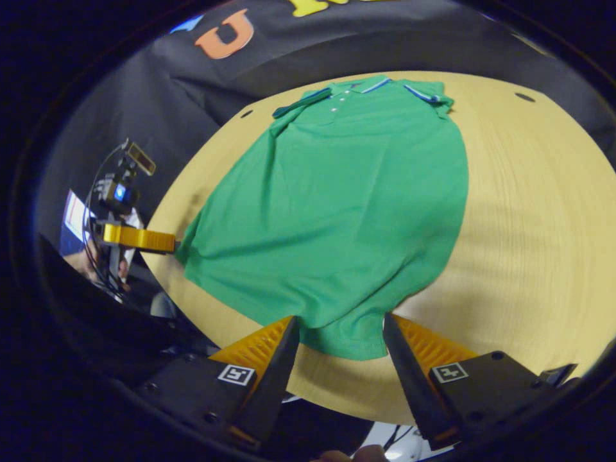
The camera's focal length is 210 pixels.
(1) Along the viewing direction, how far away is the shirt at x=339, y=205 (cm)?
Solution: About 18.9 cm.
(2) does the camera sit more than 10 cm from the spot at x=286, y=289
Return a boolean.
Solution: True
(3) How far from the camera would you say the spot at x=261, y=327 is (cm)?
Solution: 16.7 cm or so.
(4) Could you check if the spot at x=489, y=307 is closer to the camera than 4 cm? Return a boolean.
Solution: False
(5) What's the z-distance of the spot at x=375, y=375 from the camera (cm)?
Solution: Its depth is about 10.5 cm.
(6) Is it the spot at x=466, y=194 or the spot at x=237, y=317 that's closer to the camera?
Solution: The spot at x=466, y=194 is closer.
